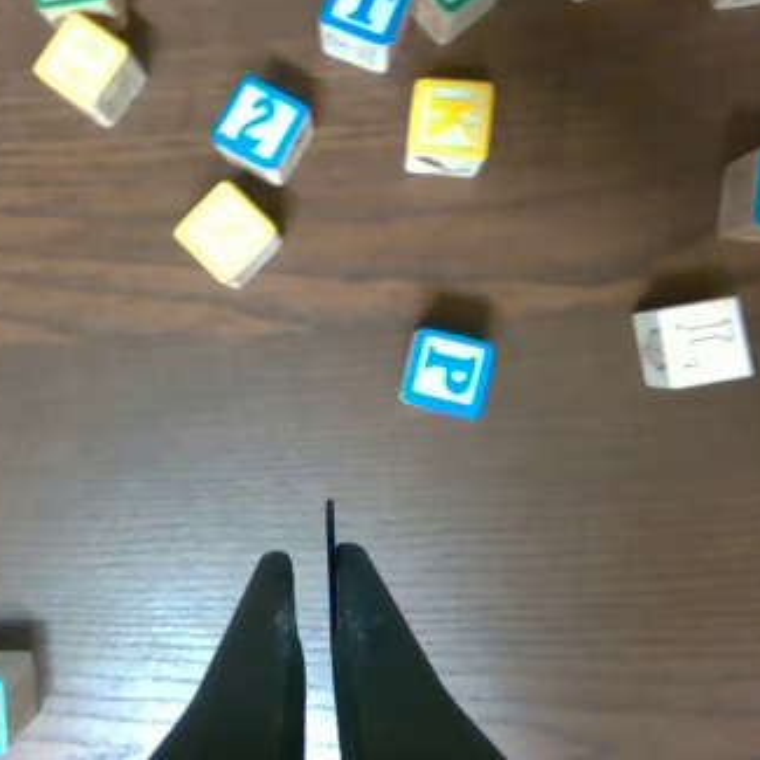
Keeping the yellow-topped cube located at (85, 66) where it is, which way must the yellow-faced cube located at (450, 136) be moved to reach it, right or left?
left
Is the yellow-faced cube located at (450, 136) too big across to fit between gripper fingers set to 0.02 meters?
yes
